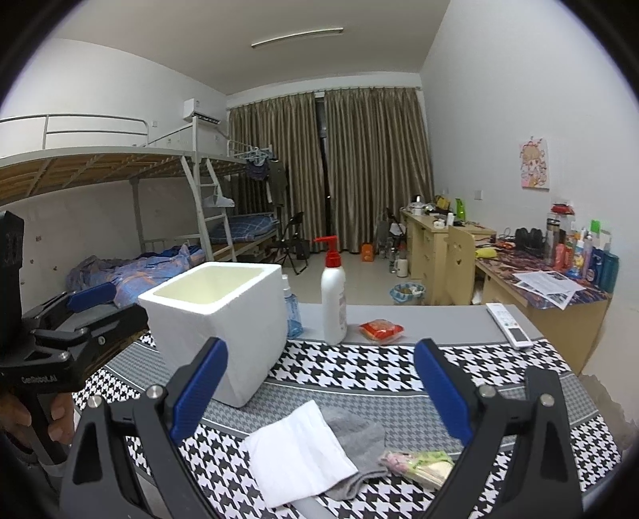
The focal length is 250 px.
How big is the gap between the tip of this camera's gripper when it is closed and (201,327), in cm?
19.0

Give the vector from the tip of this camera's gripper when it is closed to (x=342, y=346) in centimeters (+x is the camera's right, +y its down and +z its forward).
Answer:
(4.2, 10.3, 31.7)

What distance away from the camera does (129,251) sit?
2.064 m

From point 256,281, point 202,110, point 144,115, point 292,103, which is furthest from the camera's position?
point 292,103

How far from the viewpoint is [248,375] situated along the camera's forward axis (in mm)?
316

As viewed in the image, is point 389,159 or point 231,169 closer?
point 231,169

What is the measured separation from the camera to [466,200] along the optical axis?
2159 millimetres

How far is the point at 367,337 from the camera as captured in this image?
0.464 metres

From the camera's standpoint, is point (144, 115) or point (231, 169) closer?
point (144, 115)

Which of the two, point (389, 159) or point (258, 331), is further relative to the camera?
point (389, 159)

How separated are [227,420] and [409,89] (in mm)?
4426

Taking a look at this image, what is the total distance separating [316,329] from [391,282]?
232.0cm

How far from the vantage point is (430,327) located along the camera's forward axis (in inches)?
18.65

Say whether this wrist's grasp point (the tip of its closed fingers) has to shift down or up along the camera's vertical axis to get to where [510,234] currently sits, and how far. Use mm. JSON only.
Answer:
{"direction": "up", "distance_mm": 301}

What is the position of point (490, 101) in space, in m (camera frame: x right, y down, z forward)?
(1.343, -1.343, 1.212)

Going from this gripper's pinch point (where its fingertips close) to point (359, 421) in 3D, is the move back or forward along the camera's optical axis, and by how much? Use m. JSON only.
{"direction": "forward", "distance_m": 0.131}

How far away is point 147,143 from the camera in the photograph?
4.125ft

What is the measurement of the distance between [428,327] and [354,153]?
3.604 m

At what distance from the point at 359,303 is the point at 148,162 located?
235.0 cm

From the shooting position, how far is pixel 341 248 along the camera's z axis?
3.994 metres

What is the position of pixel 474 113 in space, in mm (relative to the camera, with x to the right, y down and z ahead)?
(1408, -1444, 1545)

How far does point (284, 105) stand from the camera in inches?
133.60

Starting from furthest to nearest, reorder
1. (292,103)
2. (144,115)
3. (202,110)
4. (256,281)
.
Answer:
(292,103)
(202,110)
(144,115)
(256,281)

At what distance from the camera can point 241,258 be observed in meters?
3.325

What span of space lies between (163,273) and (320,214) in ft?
9.403

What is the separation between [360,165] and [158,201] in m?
2.943

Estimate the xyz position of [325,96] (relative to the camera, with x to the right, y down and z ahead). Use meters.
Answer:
(0.090, -2.849, 3.243)
